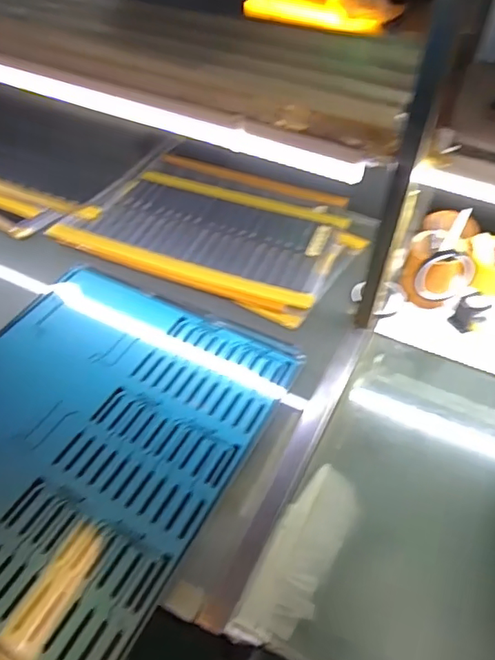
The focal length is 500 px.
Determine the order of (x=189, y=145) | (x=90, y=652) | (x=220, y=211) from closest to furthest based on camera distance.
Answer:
(x=90, y=652) → (x=220, y=211) → (x=189, y=145)

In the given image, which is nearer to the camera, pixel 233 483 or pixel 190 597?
pixel 190 597

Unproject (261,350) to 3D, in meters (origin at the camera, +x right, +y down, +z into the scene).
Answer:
(0.022, 0.031, 0.778)

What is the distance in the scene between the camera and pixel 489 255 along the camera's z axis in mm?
880

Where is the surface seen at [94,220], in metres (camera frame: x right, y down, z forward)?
(-0.305, -0.218, 1.004)

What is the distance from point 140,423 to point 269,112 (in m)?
0.453

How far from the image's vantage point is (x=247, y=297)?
2.830ft

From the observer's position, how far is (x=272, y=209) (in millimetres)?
1030

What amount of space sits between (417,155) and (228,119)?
0.840ft

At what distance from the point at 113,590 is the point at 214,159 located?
0.880m

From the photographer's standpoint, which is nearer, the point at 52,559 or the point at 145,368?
the point at 52,559

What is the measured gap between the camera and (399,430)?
694 millimetres

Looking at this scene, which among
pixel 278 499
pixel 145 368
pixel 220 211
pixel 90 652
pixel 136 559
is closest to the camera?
pixel 90 652

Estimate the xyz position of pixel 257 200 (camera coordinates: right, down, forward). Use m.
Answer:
(0.021, -0.268, 1.042)

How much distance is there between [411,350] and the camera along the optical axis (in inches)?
32.31

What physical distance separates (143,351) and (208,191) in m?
0.439

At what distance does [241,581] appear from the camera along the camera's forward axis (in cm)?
57.0

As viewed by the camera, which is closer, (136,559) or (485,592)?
(136,559)

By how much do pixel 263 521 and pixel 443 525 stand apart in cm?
37.3

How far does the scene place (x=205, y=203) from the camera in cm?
105.0

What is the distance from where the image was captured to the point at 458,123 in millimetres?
634

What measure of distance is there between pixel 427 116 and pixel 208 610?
23.45 inches

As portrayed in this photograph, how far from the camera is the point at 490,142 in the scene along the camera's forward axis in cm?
61.8
